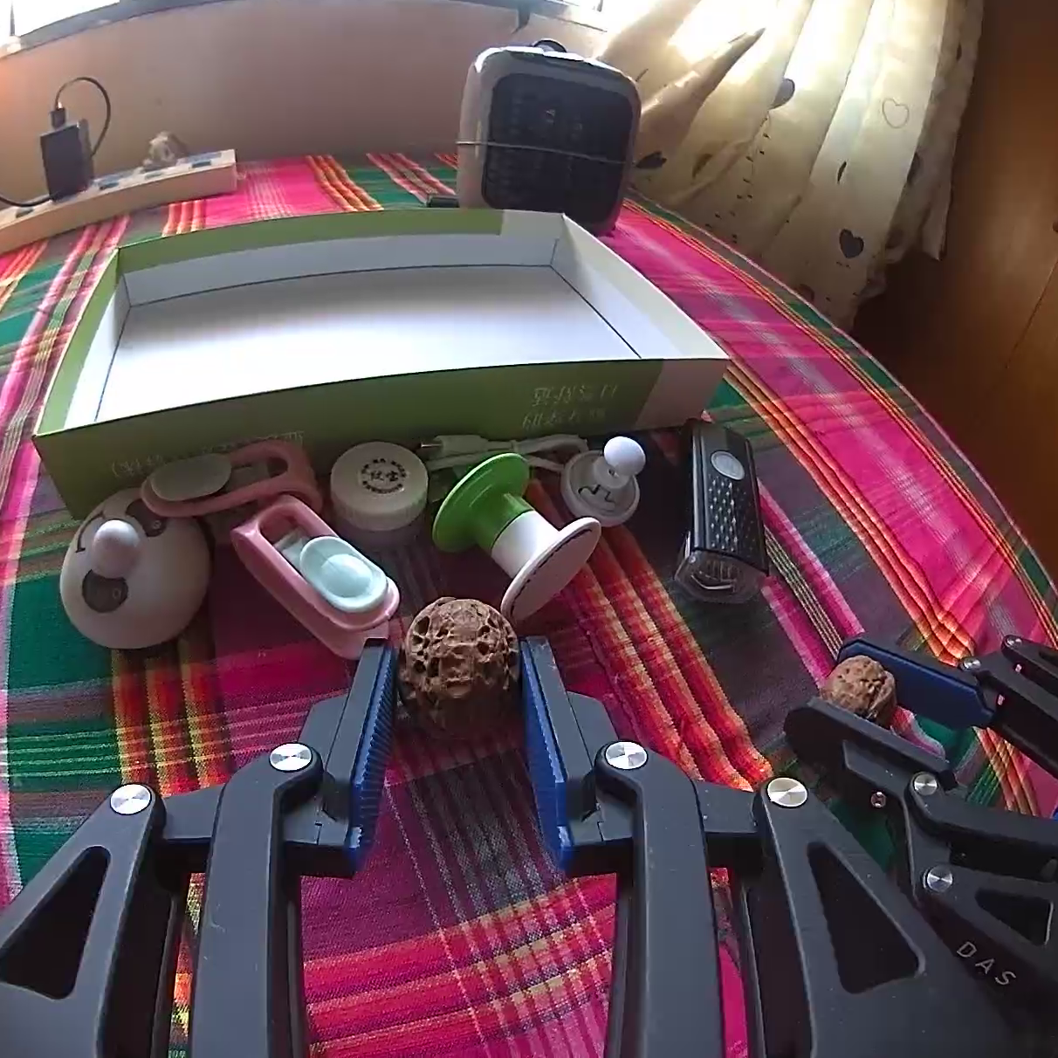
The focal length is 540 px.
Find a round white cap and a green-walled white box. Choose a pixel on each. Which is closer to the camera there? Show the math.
Round white cap: pixel (378, 484), depth ≈ 14.1 cm
Green-walled white box: pixel (402, 326), depth ≈ 22.3 cm
Comparison: 14.1 < 22.3
Closer to the camera: round white cap
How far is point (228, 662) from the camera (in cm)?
12.3
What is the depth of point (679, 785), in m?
0.07
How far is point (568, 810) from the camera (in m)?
0.07
